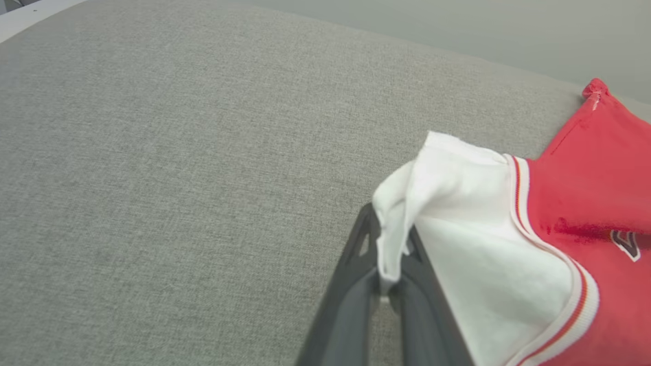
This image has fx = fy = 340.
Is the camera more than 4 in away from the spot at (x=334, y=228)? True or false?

true

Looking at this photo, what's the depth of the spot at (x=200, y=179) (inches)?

8.3 in

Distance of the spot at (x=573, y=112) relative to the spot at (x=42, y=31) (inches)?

20.5 in

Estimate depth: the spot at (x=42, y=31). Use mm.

329 mm

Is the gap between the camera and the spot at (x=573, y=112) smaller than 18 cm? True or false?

false

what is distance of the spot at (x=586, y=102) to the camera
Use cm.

32.6 cm

